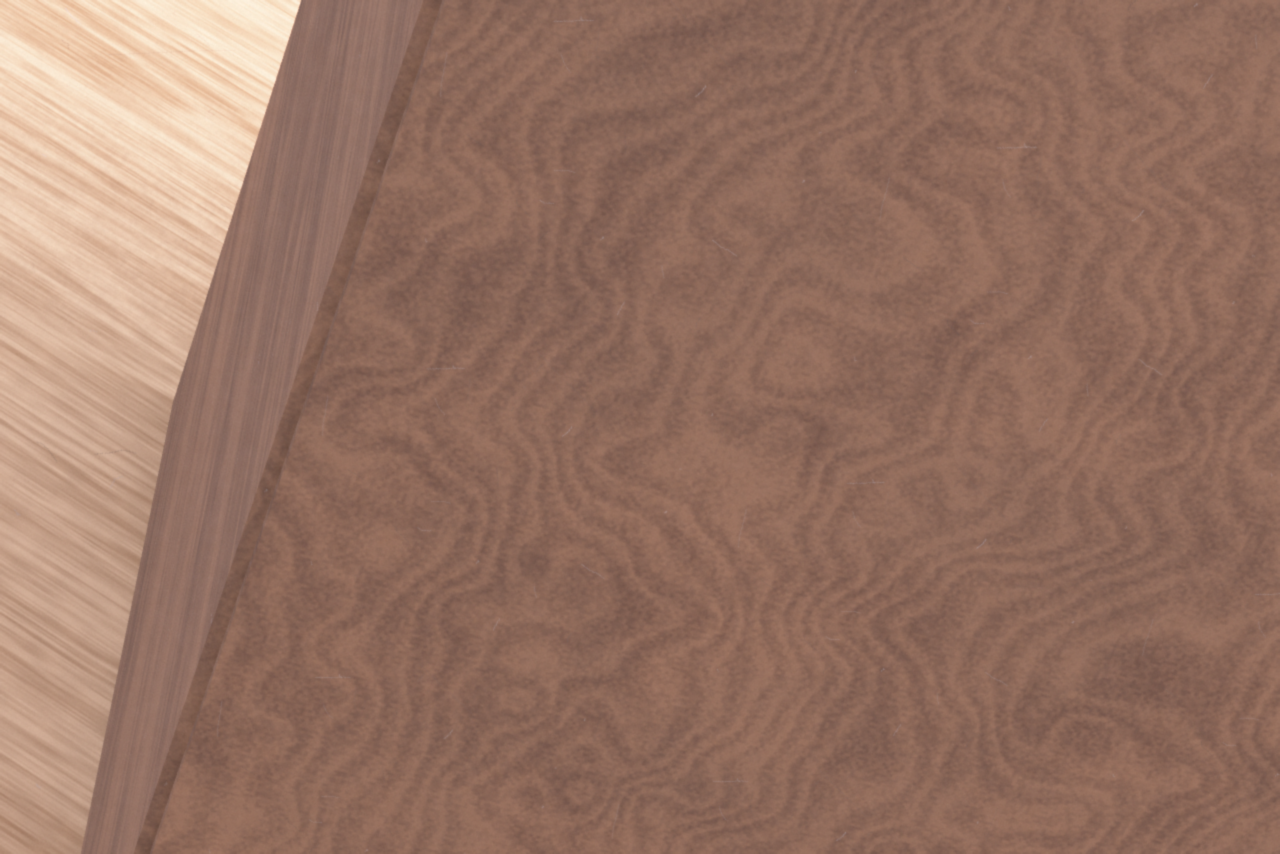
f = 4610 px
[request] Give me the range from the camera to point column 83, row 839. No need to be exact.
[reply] ~4 feet
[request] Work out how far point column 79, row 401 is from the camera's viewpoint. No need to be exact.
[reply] ~4 feet
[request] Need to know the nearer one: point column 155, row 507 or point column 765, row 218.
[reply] Point column 765, row 218
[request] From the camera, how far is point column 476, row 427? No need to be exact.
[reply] ~3 feet
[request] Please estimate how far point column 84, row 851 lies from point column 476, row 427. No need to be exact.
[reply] ~1 foot
